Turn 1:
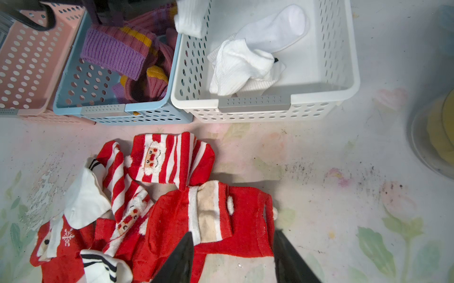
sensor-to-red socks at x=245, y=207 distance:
22.5 cm.
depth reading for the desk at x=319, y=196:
21.7 cm.
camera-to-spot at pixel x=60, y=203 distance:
31.6 cm.
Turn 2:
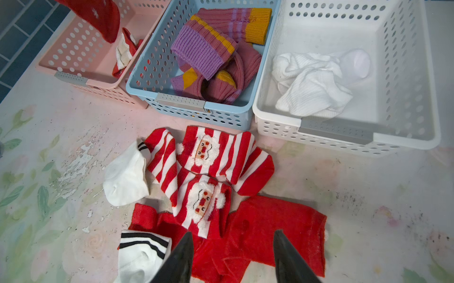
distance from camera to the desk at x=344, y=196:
24.5 cm.
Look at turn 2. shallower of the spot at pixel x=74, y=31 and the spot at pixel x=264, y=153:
The spot at pixel x=264, y=153.
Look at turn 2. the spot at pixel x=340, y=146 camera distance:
24.8 cm.
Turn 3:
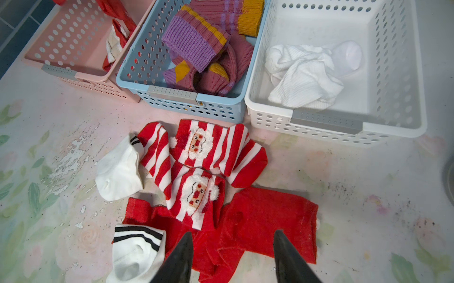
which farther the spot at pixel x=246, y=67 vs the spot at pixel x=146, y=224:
The spot at pixel x=246, y=67.
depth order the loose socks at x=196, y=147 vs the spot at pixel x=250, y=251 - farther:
The loose socks at x=196, y=147.
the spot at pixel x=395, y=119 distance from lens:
22.2 cm.
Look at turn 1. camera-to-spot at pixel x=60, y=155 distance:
34.7 cm.
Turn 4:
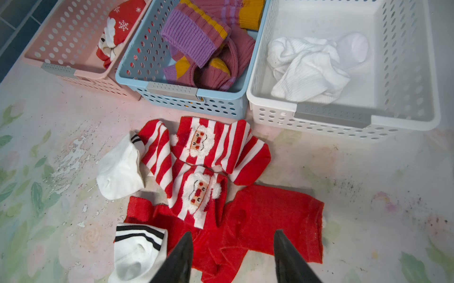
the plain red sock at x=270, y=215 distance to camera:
22.8 cm.
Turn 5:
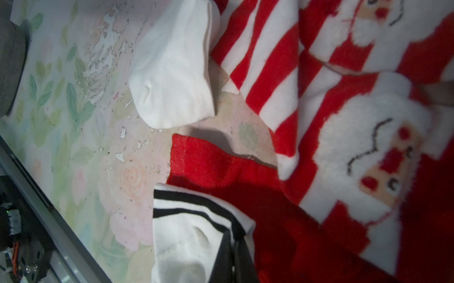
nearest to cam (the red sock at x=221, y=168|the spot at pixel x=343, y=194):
The spot at pixel x=343, y=194.
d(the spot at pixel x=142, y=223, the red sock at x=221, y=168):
10.4 cm.
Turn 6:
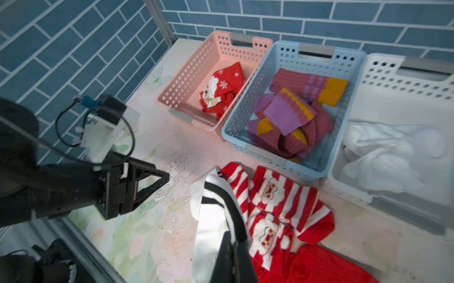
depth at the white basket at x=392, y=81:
35.9 cm.
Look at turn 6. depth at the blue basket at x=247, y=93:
38.6 cm.
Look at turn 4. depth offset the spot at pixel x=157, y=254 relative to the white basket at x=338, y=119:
3.1 cm.
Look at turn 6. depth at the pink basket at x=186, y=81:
48.9 cm.
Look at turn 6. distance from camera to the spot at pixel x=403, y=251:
27.0 cm.
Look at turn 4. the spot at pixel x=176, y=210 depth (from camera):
24.8 cm.
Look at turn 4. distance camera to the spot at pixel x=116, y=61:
26.4 cm.
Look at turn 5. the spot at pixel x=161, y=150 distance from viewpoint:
15.1 cm.
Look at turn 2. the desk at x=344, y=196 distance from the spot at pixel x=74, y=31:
60.9 cm.
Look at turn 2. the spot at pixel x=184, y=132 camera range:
31.8 cm.
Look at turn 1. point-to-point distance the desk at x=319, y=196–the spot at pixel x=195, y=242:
17.7 cm.
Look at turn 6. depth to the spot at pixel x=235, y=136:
40.7 cm.
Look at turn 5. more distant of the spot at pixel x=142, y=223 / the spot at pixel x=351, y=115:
The spot at pixel x=142, y=223.
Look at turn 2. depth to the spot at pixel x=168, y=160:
27.0 cm.
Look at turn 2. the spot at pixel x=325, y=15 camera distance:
33.9 cm.
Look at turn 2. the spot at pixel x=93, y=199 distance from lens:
29.8 cm.
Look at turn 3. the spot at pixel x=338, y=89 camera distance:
22.2 cm.
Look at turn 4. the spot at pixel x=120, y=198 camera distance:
28.2 cm.
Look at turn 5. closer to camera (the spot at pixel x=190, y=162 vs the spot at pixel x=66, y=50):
The spot at pixel x=190, y=162.
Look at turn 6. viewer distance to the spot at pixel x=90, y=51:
50.5 cm.
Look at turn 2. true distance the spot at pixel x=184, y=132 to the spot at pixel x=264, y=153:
16.1 cm.
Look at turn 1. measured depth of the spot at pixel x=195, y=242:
21.5 cm.
